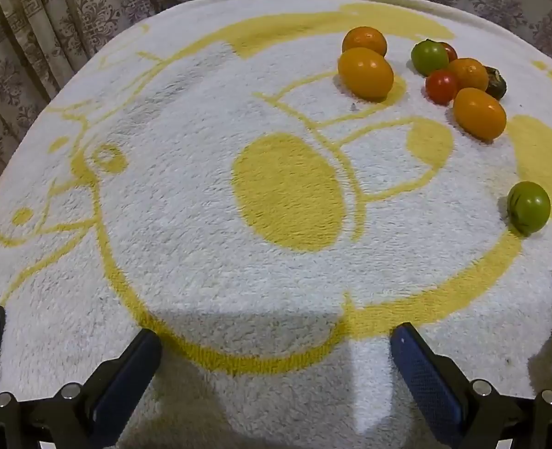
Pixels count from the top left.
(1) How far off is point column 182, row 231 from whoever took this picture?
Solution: Point column 182, row 231 is at a depth of 0.135 m.
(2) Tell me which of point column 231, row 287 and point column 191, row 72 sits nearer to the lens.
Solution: Of point column 231, row 287 and point column 191, row 72, nearest the camera position is point column 231, row 287.
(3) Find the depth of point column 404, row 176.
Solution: The image puts point column 404, row 176 at a depth of 0.148 m.
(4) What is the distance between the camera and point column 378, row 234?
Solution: Point column 378, row 234 has a depth from the camera of 0.130 m.
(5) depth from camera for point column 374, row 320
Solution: The distance from the camera to point column 374, row 320 comes out to 0.109 m.
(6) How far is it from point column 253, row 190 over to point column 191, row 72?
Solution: Going straight from point column 253, row 190 to point column 191, row 72 covers 0.147 m.
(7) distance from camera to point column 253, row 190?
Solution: The estimated depth of point column 253, row 190 from the camera is 0.145 m.
